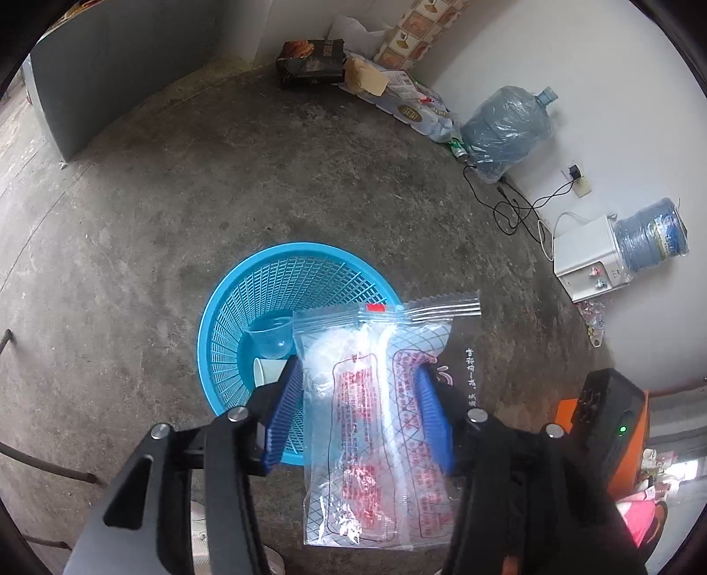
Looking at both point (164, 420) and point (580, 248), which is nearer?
point (164, 420)

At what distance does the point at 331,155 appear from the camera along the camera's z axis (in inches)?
24.95

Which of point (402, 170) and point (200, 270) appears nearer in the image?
point (200, 270)

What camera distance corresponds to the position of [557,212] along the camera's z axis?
1.017 m

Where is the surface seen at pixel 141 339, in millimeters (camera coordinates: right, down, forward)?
(-375, 73, 369)

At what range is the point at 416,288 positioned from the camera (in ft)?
2.079

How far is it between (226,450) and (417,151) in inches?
36.63

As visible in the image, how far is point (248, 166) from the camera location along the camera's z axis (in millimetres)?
533

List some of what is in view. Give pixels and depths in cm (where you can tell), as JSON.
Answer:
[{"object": "clear cup", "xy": [272, 339]}, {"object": "clear printed bag", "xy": [380, 425]}, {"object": "concrete floor", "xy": [177, 199], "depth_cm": 44.9}]

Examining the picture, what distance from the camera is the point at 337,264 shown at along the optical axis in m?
0.335

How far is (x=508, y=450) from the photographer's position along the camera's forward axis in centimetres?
6.0

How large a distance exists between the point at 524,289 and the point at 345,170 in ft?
2.418

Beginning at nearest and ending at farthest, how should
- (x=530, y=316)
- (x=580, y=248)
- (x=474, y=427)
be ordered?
1. (x=474, y=427)
2. (x=530, y=316)
3. (x=580, y=248)

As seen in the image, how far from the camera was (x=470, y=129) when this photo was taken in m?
0.826

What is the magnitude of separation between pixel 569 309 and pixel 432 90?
1208mm

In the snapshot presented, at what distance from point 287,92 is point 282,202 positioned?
43.5 centimetres

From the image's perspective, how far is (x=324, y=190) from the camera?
1.958 ft

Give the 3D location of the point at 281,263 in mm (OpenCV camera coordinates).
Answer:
(-86, -40, 316)
